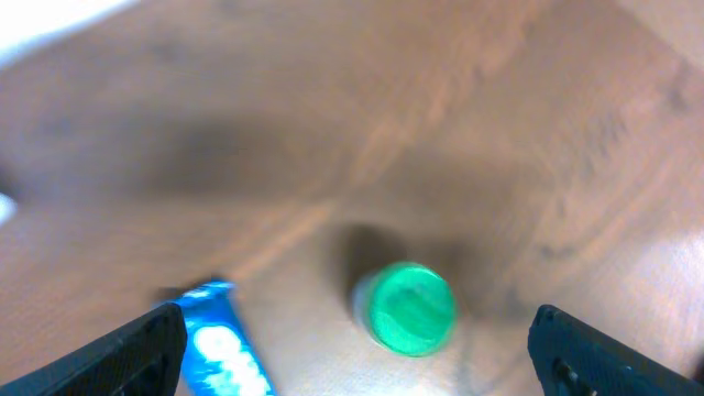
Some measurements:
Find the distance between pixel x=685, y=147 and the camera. approximately 18.6 in
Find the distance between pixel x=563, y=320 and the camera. approximately 3.2 in
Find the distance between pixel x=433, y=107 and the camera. approximately 17.4 in
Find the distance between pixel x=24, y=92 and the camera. approximately 15.0 in
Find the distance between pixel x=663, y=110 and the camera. approximately 19.3 in
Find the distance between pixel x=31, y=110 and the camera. approximately 14.8 in
